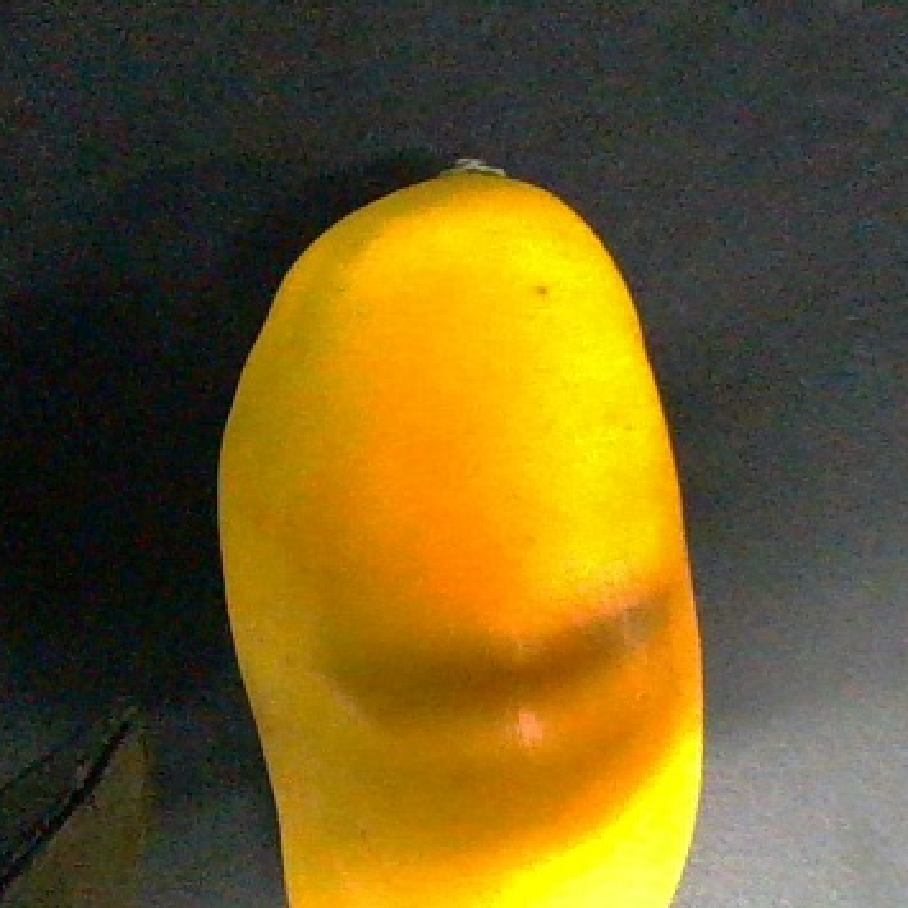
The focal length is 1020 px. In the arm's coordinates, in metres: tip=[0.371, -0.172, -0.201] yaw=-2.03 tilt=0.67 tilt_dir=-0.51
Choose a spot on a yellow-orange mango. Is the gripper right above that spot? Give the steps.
Yellow-orange mango: pixel (461, 643)
Going straight down, the gripper lands at: (530, 719)
Offset right in the picture: about -0.008 m
Offset up in the picture: about 0.007 m
Picture right, in the arm's axes = (cos(yaw), sin(yaw)) = (cos(-2.03), sin(-2.03)) = (-0.443, -0.896)
Picture up, in the arm's axes = (-sin(yaw), cos(yaw)) = (0.896, -0.443)
Move = offset right * picture right + offset up * picture up = -0.008 * (-0.443, -0.896) + 0.007 * (0.896, -0.443) = (0.010, 0.004) m
New position = tip + move = (0.371, -0.172) + (0.010, 0.004) = (0.381, -0.168) m
Length of the move = sqrt(0.010^2 + 0.004^2) = 0.011 m
Lined up (within 0.02 m)? 0.011 < 0.02, so yes
